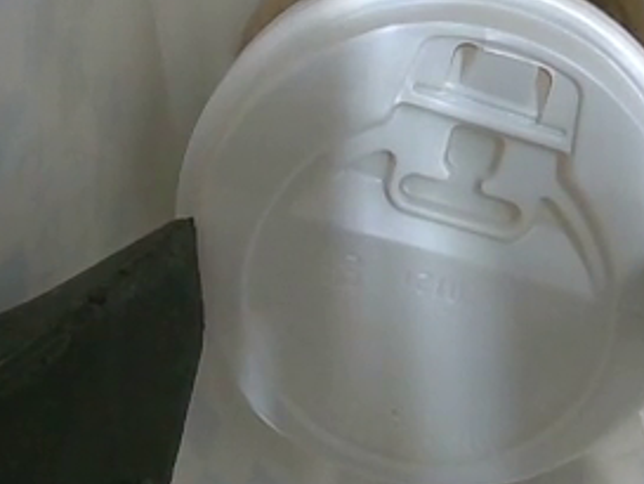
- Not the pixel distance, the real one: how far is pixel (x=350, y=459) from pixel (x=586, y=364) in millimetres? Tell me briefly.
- Close to 45mm.
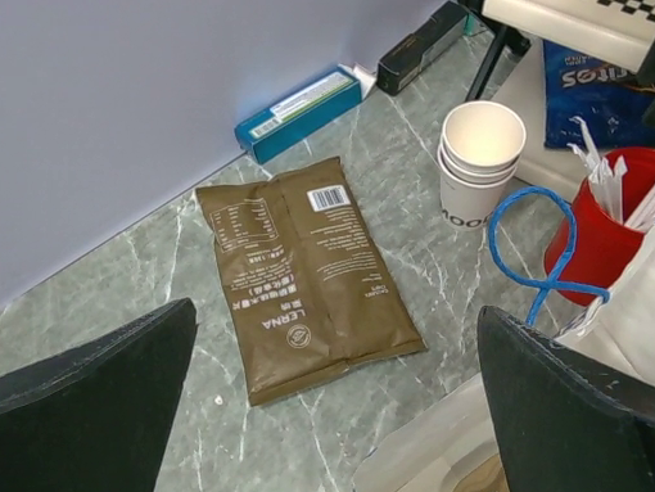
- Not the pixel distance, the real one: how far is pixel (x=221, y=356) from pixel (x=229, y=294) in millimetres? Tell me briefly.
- Close to 70mm.
